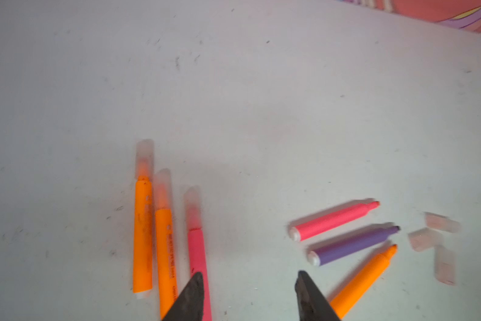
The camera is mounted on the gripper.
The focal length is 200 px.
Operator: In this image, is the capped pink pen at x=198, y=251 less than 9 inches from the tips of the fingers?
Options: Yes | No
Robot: Yes
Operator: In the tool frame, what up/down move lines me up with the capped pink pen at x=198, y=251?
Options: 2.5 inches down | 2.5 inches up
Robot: 2.5 inches down
